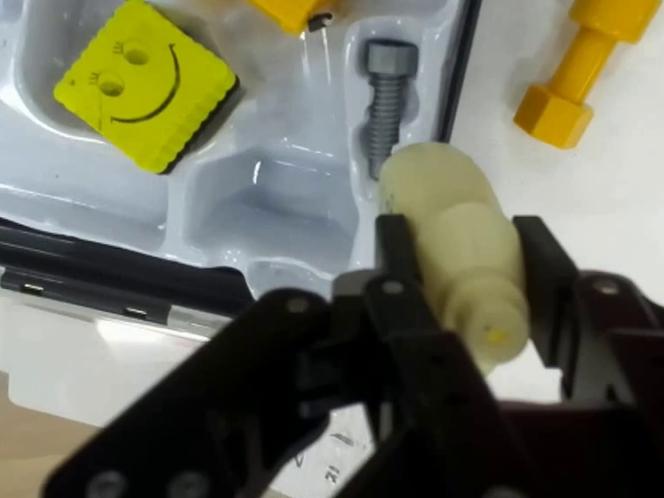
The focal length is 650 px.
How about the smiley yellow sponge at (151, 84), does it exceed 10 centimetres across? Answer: No
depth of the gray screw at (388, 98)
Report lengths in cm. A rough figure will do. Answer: Around 24 centimetres
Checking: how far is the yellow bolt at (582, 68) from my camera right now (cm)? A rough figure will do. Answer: Around 26 centimetres
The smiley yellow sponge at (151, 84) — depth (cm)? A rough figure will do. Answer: Around 24 centimetres
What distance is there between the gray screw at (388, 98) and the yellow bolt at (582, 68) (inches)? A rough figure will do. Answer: Around 3 inches
